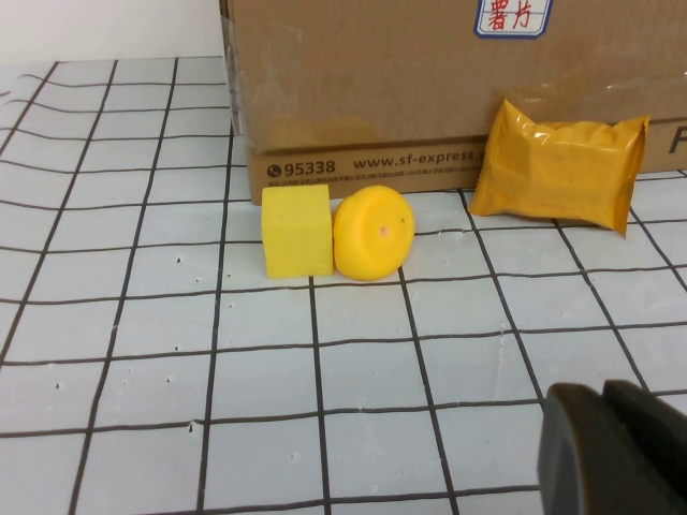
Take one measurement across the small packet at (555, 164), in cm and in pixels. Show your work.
Actual span ≈ 8.0 cm
Edge pixels: (484, 154), (636, 176)
Span in the image = √((636 - 484)² + (176 - 154)²) = 154 px
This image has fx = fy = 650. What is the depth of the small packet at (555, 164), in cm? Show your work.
Depth = focal length · actual span / span in the image = 650 · 8.0 / 154 = 33.8 cm
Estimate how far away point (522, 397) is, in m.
0.29
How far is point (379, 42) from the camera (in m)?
0.33
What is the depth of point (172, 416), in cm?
27.9
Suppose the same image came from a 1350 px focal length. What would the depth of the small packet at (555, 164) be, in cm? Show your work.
Depth = focal length · actual span / span in the image = 1350 · 8.0 / 154 = 70.1 cm
